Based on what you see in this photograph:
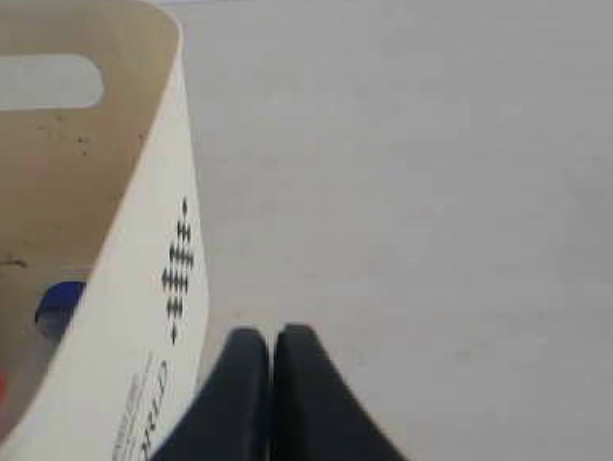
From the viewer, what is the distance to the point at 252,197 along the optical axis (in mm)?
443

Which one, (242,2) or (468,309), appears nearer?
(468,309)

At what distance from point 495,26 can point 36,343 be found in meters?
0.399

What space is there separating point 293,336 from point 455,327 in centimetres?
25.7

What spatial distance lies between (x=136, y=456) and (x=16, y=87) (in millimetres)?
407

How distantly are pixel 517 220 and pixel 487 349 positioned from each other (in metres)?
0.091

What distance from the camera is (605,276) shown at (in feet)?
1.247

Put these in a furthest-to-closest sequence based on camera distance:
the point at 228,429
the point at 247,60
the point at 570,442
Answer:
the point at 247,60
the point at 570,442
the point at 228,429

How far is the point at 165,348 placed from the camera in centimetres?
26.6

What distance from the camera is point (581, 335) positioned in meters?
0.353

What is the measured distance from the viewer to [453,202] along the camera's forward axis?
429mm

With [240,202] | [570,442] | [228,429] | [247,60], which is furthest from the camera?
[247,60]

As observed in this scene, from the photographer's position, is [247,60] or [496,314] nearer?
[496,314]

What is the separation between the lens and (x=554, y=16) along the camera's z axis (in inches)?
23.27

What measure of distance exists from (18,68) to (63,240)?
25.2 centimetres

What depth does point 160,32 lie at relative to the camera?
0.304 m

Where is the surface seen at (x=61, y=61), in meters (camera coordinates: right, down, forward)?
(-0.187, -0.129, 0.589)

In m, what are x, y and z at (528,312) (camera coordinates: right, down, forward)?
(0.100, 0.037, 0.365)

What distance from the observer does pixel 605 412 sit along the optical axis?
12.72 inches

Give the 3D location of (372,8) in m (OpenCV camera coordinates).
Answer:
(0.053, -0.178, 0.624)

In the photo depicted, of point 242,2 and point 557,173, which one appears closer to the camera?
point 557,173

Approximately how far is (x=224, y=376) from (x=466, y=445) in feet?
0.776

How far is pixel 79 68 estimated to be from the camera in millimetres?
580
